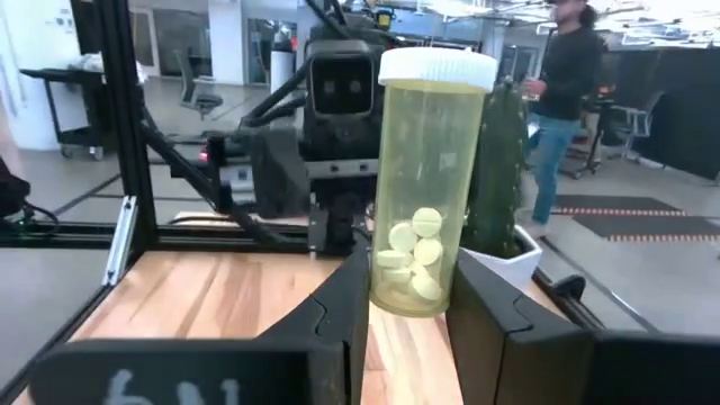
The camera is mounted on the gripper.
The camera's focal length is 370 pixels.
Checking: how far is point [83, 66] from my camera right now (feet)?
About 10.5 feet.
What's the distance from my viewpoint to point [627, 324] (feet)?
About 6.8 feet.
What's the length of the vector from point [136, 173] to point [543, 24] (feet)?
About 15.5 feet.
What's the as-the-crow-flies distance from point [659, 156] to point [627, 324] (feet)?
About 11.8 feet.
